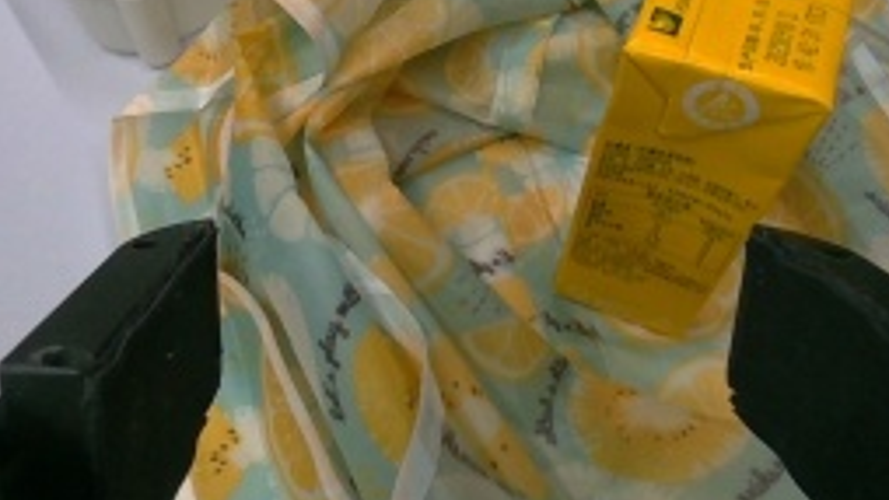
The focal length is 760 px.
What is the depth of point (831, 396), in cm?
8.0
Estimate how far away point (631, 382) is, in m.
0.219
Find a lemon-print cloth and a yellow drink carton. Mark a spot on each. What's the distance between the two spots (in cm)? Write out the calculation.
Lemon-print cloth: at (481, 463), depth ≈ 16.5 cm
Yellow drink carton: at (729, 61), depth ≈ 14.7 cm
Offset across the image ≈ 9.6 cm
Depth offset = 16.5 − 14.7 = 1.8 cm
Distance = √(offset across the image² + depth offset²) = √(9.6² + 1.8²) = 9.8 cm
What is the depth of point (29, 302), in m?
0.240
